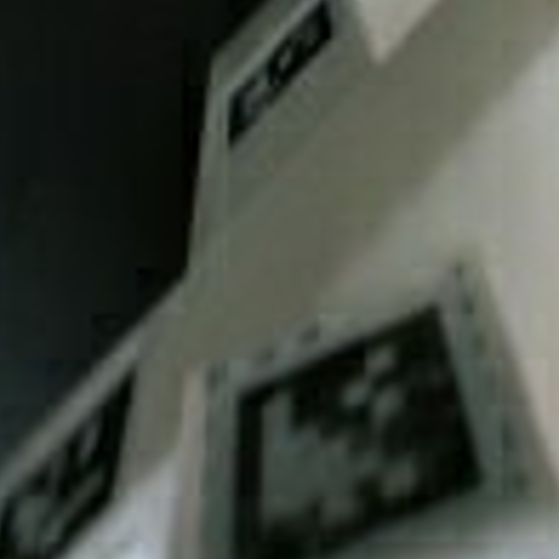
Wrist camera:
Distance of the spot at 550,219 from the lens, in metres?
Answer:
About 0.094 metres.
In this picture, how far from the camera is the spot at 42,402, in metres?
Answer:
Depth: 0.204 metres.
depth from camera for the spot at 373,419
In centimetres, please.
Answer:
I'd estimate 8.0 centimetres.
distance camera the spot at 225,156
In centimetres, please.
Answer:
It's 15.0 centimetres away.
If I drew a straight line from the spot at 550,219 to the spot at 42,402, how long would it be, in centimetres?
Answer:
Just about 13.7 centimetres.
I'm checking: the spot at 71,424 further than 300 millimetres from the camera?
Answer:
no
